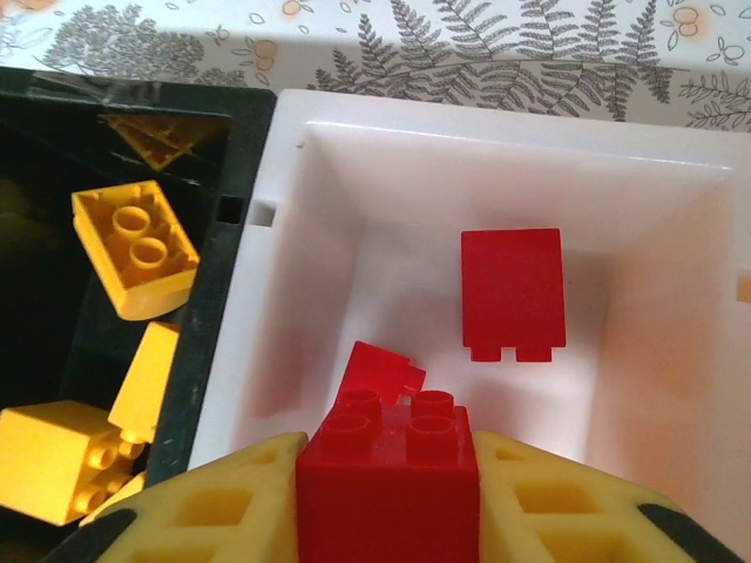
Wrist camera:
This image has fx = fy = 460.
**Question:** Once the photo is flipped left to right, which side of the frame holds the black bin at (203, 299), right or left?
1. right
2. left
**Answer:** 1. right

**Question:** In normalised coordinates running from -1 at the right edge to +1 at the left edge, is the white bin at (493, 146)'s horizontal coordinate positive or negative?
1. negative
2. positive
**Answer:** 1. negative

